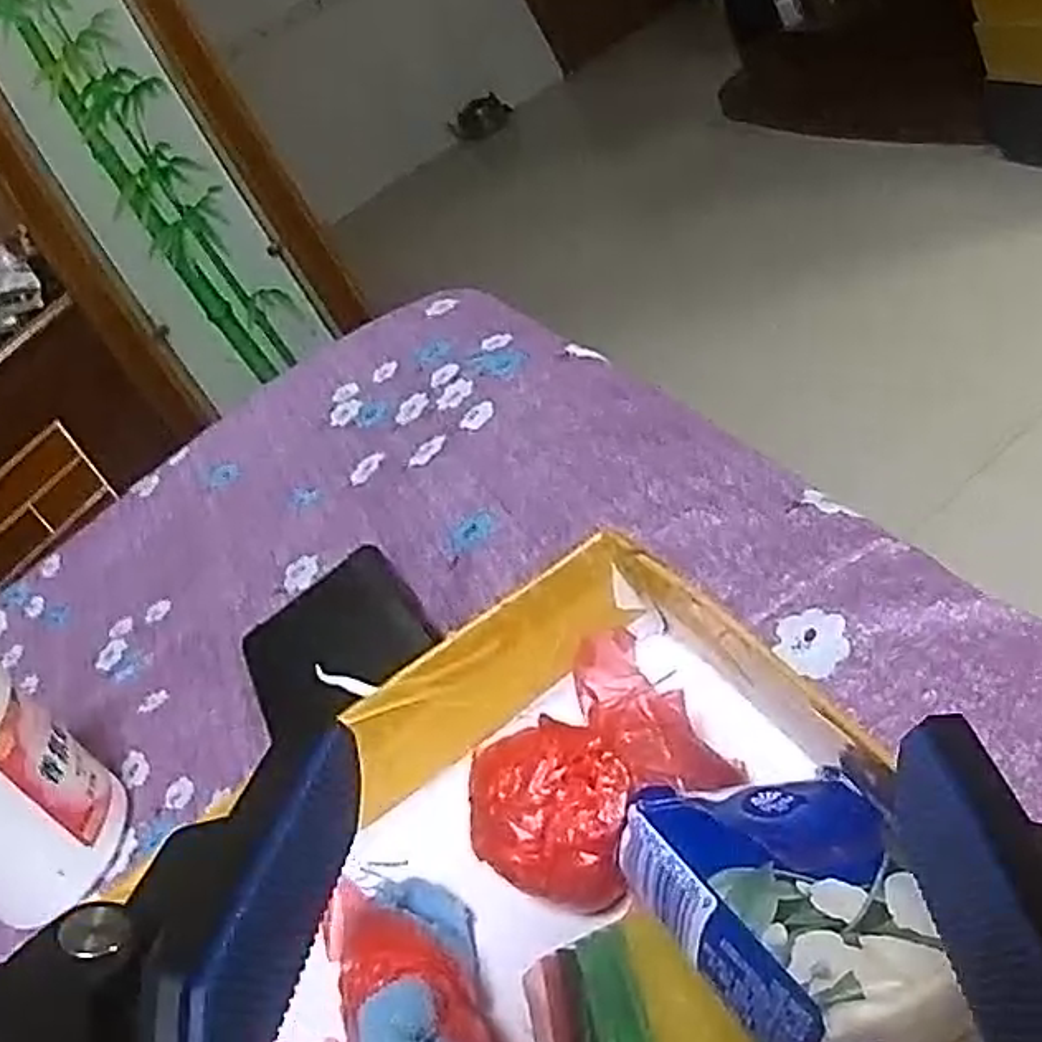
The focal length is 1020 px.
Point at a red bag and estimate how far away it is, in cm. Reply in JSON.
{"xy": [552, 785], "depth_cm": 24.1}
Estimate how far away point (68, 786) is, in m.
0.341
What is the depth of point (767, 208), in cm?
253.3
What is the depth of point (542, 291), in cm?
277.0
